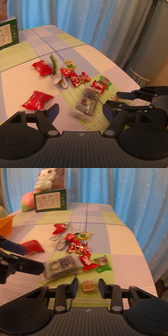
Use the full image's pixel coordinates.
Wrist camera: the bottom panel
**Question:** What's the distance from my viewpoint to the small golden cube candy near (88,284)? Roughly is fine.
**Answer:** 16cm

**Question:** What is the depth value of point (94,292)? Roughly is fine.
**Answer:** 16cm

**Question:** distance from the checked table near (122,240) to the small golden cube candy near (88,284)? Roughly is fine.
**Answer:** 19cm

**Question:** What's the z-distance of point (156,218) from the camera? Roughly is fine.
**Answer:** 62cm

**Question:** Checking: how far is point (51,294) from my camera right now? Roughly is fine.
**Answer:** 8cm

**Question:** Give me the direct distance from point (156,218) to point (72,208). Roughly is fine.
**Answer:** 68cm

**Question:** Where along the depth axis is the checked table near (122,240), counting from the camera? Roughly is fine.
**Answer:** 29cm

